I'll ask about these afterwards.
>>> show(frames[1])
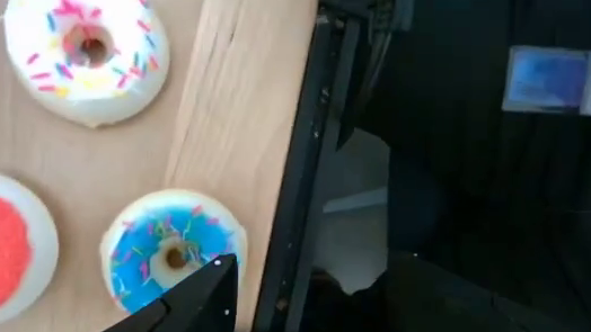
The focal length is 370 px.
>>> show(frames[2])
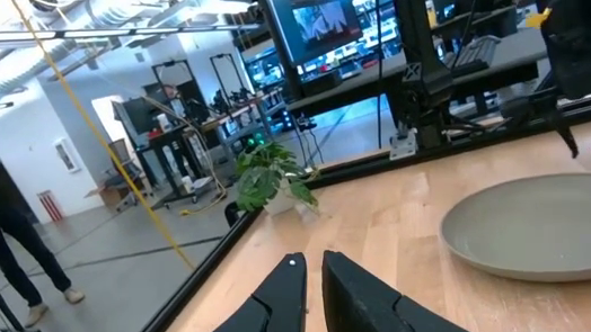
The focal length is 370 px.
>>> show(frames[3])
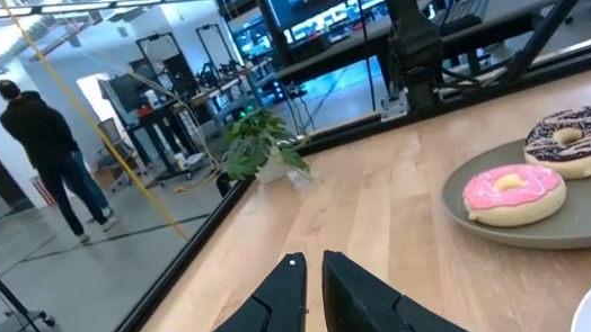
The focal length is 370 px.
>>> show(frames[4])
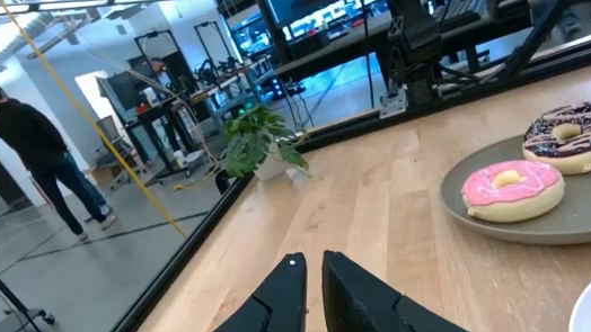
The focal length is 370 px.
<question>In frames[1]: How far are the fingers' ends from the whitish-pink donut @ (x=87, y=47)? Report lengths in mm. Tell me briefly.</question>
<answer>Looks like 107 millimeters.</answer>
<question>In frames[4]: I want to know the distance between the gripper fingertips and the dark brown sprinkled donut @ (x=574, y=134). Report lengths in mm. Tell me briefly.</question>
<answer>Looks like 396 millimeters.</answer>
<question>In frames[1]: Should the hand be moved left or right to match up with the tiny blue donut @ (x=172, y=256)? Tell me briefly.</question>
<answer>Should be left.</answer>
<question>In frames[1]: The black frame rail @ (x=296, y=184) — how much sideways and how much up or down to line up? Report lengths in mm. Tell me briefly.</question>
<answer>Jog 1 millimeter left and 6 millimeters up.</answer>
